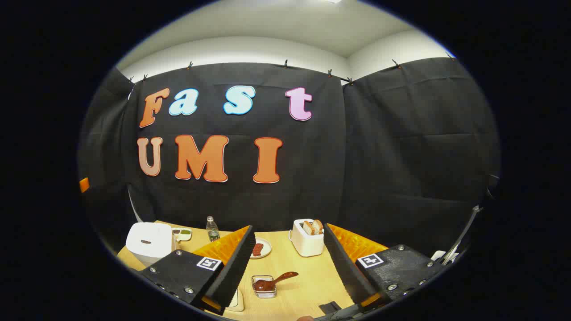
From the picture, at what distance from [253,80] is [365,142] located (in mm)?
857

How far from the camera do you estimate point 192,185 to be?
0.72 meters

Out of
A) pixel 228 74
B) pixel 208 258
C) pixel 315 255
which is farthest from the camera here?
pixel 228 74

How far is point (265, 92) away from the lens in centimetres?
78.8

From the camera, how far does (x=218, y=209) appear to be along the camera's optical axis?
0.77 m

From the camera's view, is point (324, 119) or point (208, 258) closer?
point (208, 258)

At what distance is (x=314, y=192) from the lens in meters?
0.90

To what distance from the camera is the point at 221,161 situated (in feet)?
2.46

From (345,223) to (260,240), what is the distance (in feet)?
1.89

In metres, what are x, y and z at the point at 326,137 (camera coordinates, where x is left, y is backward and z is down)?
(-0.266, -0.904, -0.204)

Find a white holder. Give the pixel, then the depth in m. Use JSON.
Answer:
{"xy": [307, 243], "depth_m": 0.515}

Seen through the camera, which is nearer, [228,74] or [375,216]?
[375,216]

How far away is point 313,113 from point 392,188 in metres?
0.71

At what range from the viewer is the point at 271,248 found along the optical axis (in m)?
0.61

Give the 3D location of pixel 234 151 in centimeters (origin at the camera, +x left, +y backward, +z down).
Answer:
(30.0, -76.8, -8.2)

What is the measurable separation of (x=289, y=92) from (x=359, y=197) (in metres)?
0.89

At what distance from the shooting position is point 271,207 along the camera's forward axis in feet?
2.78

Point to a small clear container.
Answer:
[263,286]

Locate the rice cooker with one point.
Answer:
(149,243)

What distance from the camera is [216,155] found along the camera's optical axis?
0.74 m
